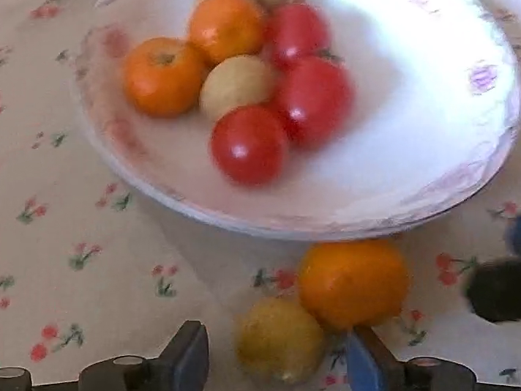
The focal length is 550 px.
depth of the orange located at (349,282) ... 161 mm
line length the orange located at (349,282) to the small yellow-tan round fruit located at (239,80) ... 87 mm
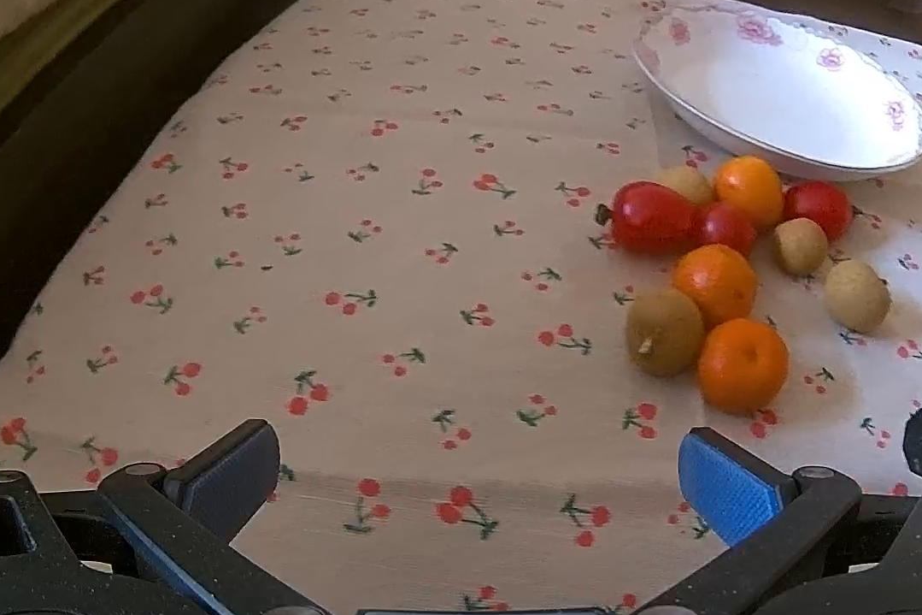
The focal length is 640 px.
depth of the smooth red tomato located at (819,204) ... 265 mm
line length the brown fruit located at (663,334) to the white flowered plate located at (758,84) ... 235 mm
